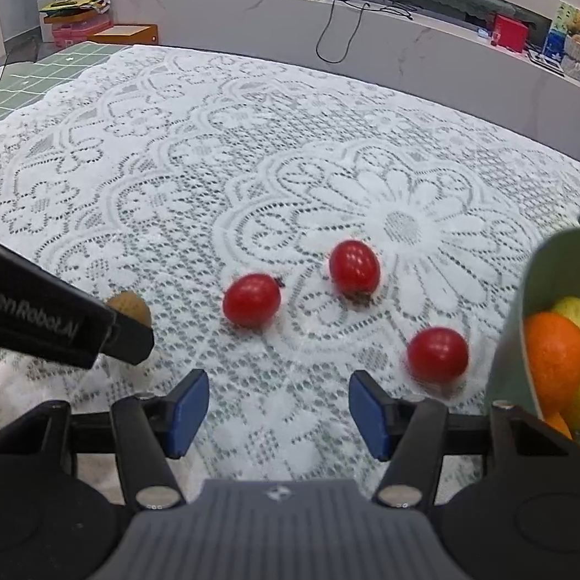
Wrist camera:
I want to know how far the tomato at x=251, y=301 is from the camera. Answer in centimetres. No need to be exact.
Estimated at 21 centimetres.
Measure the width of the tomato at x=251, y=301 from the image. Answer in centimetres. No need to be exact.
About 3 centimetres, judging by the image.
